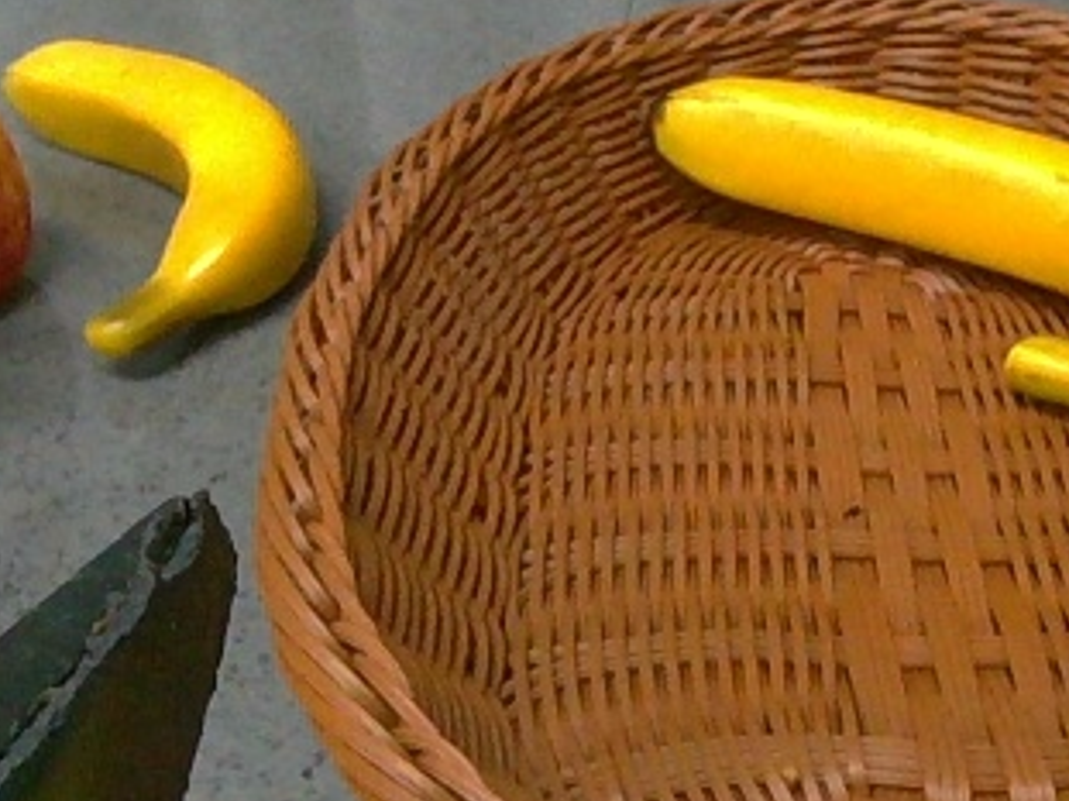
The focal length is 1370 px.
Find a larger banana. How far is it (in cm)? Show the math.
Pixel: (1046, 211)
Edges: (969, 258), (1010, 130)
Size in pixels = sqrt((1010 - 969)^2 + (258 - 130)^2) = 134 px
Real size ≈ 3.7 cm
Depth = focal length * real size / size in pixels = 1370 * 3.7 / 134 = 37.8 cm
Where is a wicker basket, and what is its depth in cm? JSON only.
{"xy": [733, 641], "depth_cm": 27.9}
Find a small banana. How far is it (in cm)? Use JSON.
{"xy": [166, 118], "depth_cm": 44.5}
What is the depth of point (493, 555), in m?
0.29
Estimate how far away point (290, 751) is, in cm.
26.8
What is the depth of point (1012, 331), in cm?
36.9
